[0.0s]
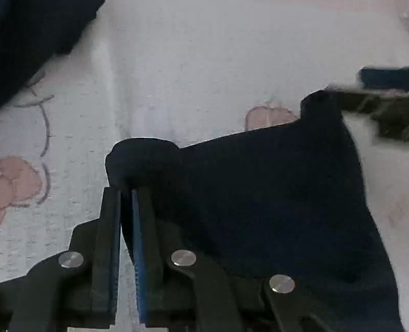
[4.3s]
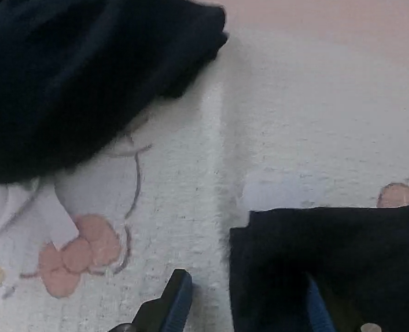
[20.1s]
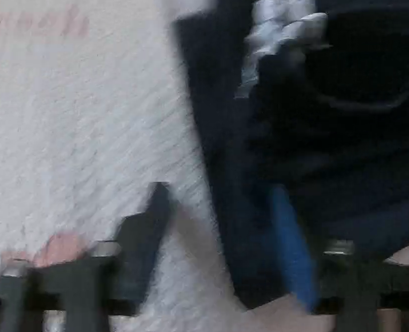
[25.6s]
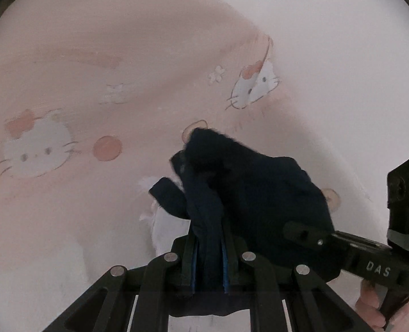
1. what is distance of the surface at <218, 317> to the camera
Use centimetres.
21.4
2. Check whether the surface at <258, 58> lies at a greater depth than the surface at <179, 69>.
yes
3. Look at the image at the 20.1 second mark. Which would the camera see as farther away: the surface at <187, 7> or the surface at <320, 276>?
surface at <187, 7>
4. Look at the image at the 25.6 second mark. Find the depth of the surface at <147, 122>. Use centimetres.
38.5
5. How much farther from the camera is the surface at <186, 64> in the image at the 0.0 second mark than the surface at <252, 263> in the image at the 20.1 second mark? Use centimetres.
9.8
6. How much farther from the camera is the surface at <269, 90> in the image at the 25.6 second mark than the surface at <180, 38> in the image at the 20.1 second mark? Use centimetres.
31.9
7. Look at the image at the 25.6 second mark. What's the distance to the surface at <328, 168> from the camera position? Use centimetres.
35.7
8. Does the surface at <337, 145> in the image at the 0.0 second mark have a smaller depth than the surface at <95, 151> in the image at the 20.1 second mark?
no
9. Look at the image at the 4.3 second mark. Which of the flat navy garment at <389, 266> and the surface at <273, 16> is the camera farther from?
surface at <273, 16>
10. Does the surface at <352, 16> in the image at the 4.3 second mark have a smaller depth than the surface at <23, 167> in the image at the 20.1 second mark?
no
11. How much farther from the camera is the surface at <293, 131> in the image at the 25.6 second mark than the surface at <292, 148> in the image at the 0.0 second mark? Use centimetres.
23.6
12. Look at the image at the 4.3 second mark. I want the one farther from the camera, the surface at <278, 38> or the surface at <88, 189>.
surface at <278, 38>
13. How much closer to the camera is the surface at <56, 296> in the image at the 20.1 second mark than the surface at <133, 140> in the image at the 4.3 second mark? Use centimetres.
9.2
